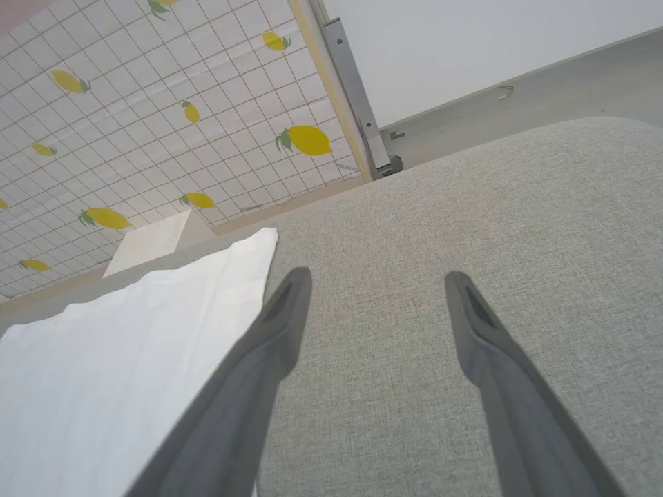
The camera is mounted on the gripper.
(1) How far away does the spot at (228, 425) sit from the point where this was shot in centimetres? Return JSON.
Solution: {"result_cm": 6.3}
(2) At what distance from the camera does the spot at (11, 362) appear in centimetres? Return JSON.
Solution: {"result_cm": 36.4}
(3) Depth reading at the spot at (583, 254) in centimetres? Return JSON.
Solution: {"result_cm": 19.9}
